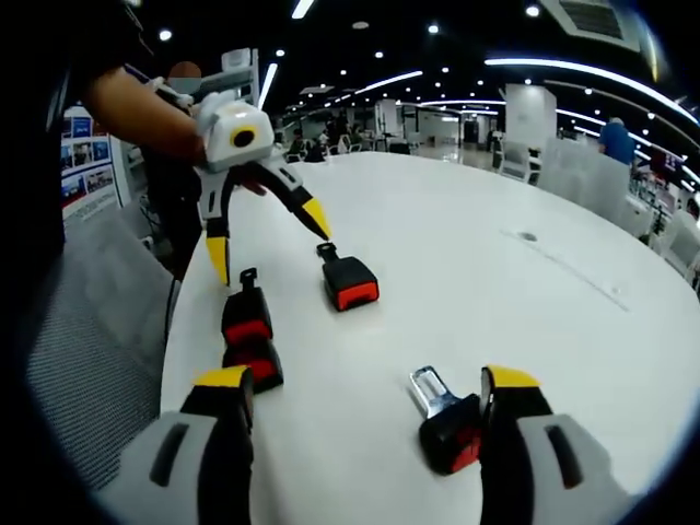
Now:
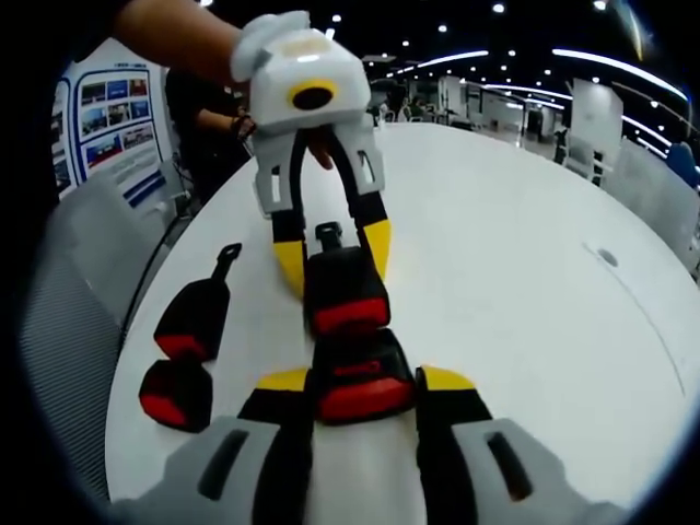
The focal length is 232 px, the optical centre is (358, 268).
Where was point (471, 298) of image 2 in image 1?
[425, 275]
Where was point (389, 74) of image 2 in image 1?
[327, 104]
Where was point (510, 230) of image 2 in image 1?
[446, 232]
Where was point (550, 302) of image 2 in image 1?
[479, 269]
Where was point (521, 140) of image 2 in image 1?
[458, 152]
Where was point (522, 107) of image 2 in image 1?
[457, 119]
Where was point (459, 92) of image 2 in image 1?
[396, 114]
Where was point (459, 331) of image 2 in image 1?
[422, 292]
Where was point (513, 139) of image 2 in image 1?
[450, 152]
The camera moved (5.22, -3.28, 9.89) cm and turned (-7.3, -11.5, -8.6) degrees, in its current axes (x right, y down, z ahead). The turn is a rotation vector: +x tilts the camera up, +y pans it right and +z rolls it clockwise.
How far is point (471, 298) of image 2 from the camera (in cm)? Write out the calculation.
Match in image 1: (425, 275)
Lens distortion: too large to triangulate
Depth by eye: about 16.4 cm
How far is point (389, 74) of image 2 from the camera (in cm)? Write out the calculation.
Match in image 1: (327, 104)
Lens distortion: too large to triangulate
Depth by eye: about 437.1 cm
